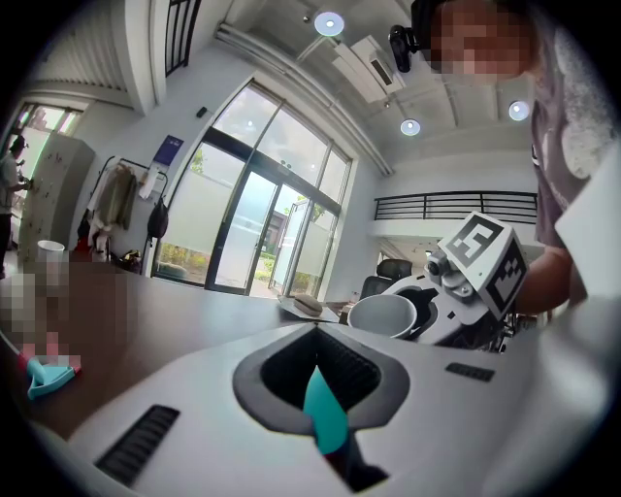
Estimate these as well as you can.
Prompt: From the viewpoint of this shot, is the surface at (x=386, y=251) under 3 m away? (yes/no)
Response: No

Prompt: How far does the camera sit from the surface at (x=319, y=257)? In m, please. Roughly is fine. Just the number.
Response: 3.7

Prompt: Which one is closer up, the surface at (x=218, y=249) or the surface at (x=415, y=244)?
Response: surface at (x=218, y=249)

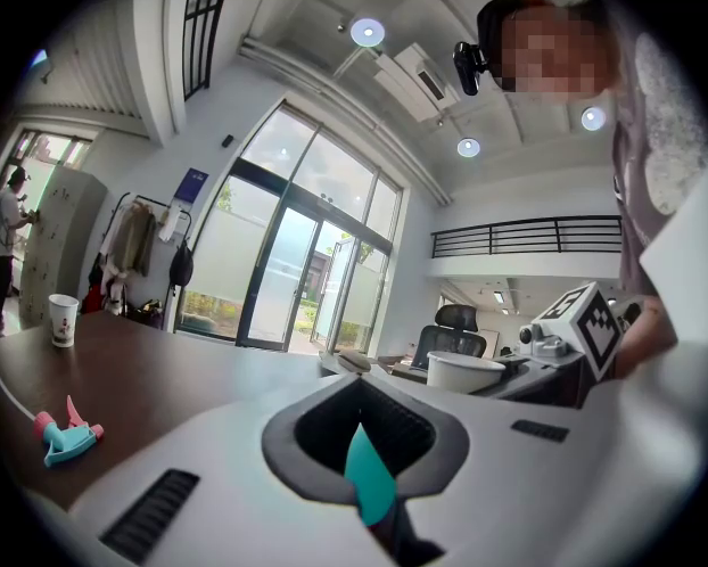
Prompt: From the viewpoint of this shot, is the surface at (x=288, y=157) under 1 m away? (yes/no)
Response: No

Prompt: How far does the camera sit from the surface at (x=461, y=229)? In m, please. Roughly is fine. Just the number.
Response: 3.9

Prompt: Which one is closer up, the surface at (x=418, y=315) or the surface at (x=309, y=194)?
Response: surface at (x=309, y=194)

